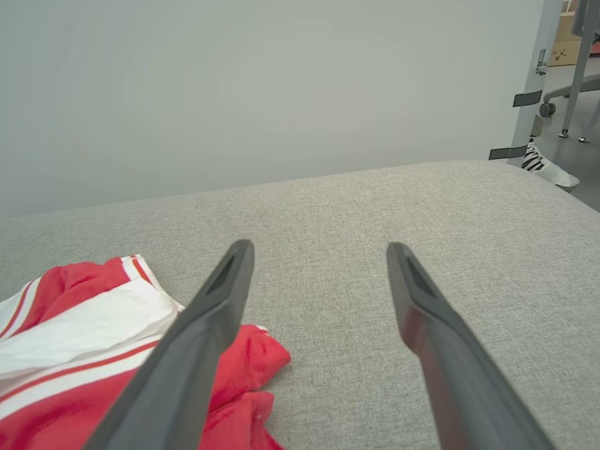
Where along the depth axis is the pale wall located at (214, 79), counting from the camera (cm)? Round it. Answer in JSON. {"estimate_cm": 52}
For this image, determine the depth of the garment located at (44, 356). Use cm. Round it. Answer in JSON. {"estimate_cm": 15}
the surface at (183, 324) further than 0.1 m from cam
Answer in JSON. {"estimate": false}
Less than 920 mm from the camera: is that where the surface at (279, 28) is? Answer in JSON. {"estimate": true}
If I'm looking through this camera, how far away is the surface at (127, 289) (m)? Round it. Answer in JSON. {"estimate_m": 0.21}
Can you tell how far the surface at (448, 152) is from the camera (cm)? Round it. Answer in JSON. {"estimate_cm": 58}
